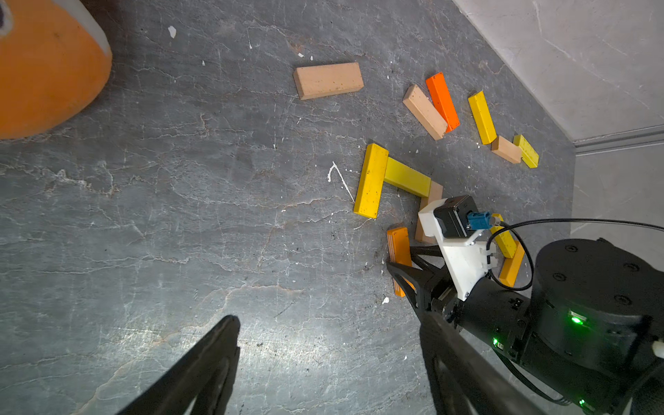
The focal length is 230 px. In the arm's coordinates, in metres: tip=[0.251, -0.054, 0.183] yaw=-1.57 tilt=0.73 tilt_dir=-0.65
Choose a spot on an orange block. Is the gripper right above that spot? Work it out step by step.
Orange block: pixel (436, 85)
Where the gripper would land: (253, 264)
Gap right in the image ≈ 0.274 m
Gap up in the image ≈ 0.244 m
Image right, in the arm's axes = (cos(yaw), sin(yaw)) = (cos(-1.57), sin(-1.57)) = (0.001, -1.000)
Image up, in the arm's axes = (-sin(yaw), cos(yaw)) = (1.000, 0.001)
Move = gap right × image right + gap up × image up = 0.274 × (0.001, -1.000) + 0.244 × (1.000, 0.001) = (0.244, -0.274) m
Goal = tip + move = (0.251, -0.054) + (0.244, -0.274) = (0.495, -0.328) m
Distance to move = √(0.244² + (-0.274)²) = 0.367 m
Lined up (within 0.02 m)? 0.367 ≥ 0.02, so no
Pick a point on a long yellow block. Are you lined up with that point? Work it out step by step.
Long yellow block: pixel (370, 189)
Where the gripper would land: (253, 264)
Gap right in the image ≈ 0.141 m
Gap up in the image ≈ 0.080 m
Image right, in the arm's axes = (cos(yaw), sin(yaw)) = (cos(-1.57), sin(-1.57)) = (0.001, -1.000)
Image up, in the arm's axes = (-sin(yaw), cos(yaw)) = (1.000, 0.001)
Move = gap right × image right + gap up × image up = 0.141 × (0.001, -1.000) + 0.080 × (1.000, 0.001) = (0.080, -0.141) m
Goal = tip + move = (0.251, -0.054) + (0.080, -0.141) = (0.331, -0.195) m
Distance to move = √(0.080² + (-0.141)²) = 0.162 m
Lined up (within 0.02 m)? 0.162 ≥ 0.02, so no
